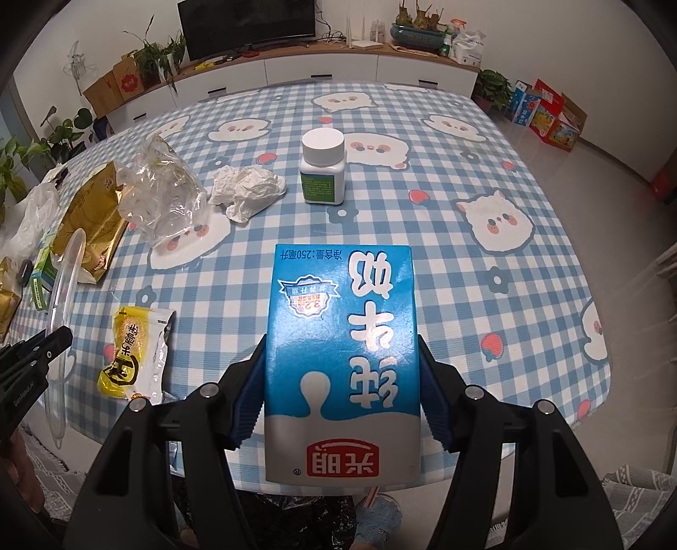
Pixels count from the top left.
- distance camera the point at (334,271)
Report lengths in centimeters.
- 11.3cm
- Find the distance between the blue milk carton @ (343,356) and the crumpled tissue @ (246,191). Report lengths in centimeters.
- 19.1cm
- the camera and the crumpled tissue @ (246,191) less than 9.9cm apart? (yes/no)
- no
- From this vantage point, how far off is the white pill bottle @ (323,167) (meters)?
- 0.212m
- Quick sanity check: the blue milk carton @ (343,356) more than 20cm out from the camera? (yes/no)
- no
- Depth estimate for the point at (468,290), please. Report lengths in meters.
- 0.214m
